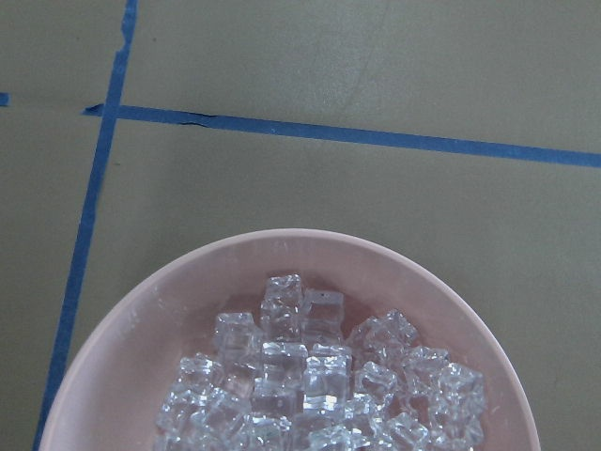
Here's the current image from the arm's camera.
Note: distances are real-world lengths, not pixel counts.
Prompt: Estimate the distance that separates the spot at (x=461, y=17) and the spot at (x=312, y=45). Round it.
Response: about 12 centimetres

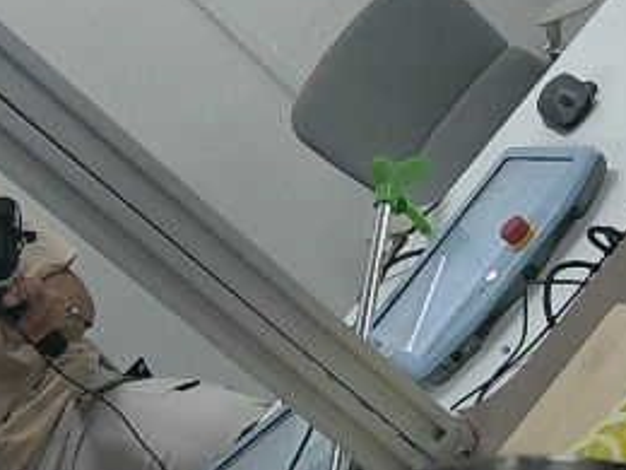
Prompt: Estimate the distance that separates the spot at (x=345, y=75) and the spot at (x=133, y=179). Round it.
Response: about 149 centimetres

